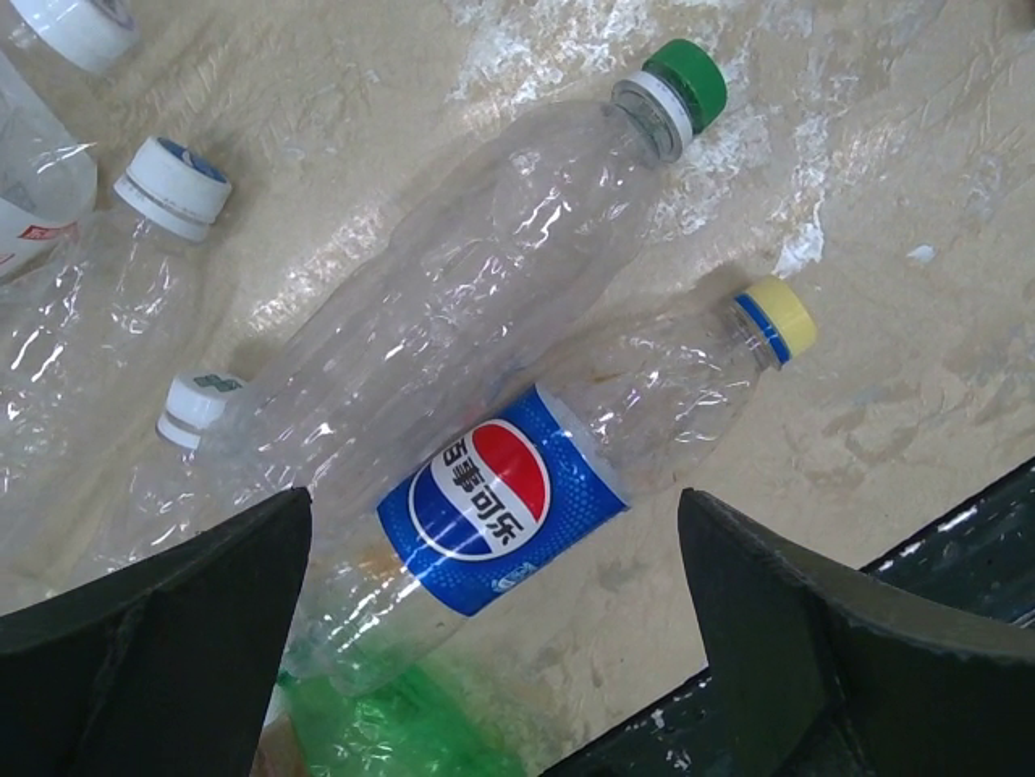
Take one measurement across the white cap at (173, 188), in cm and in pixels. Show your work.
Physical size: about 2.7 cm
Edges: (153, 221), (194, 155)
Apparent size = sqrt((194 - 153)^2 + (221 - 155)^2) = 78 px
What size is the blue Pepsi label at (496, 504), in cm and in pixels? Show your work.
Physical size: about 7.5 cm
Edges: (407, 567), (577, 449)
Apparent size = sqrt((577 - 407)^2 + (567 - 449)^2) = 207 px
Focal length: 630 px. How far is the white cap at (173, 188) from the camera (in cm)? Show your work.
Depth = focal length * physical size / apparent size = 630 * 2.7 / 78 = 21.8 cm
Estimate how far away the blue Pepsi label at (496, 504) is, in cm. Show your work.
Depth = focal length * physical size / apparent size = 630 * 7.5 / 207 = 22.8 cm
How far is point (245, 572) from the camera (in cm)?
11.0
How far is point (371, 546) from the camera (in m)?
0.241
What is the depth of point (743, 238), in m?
0.243
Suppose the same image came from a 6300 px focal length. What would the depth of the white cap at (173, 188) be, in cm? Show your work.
Depth = focal length * physical size / apparent size = 6300 * 2.7 / 78 = 218.1 cm
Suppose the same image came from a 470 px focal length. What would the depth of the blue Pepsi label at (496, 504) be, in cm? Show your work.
Depth = focal length * physical size / apparent size = 470 * 7.5 / 207 = 17.0 cm
